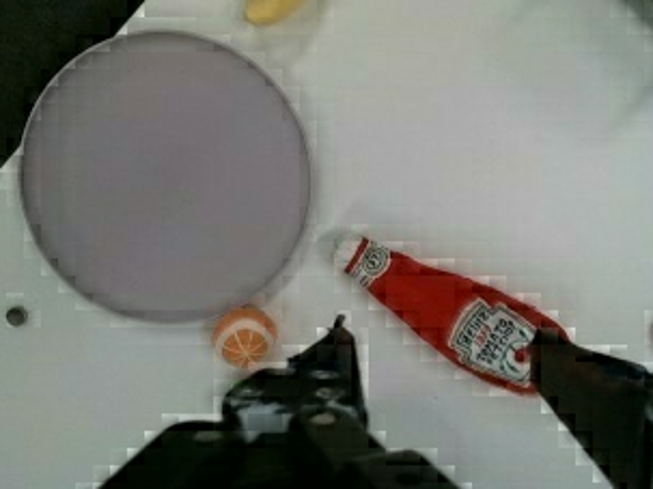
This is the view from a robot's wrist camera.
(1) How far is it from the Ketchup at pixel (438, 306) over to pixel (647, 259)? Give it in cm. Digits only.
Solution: 20.4
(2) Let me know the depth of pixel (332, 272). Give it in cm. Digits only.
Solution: 57.8
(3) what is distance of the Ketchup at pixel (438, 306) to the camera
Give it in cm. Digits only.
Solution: 55.0
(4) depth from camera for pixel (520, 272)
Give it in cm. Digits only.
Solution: 59.0
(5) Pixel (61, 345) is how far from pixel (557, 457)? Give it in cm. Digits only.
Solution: 44.2
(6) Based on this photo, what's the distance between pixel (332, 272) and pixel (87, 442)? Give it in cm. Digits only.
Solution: 25.4
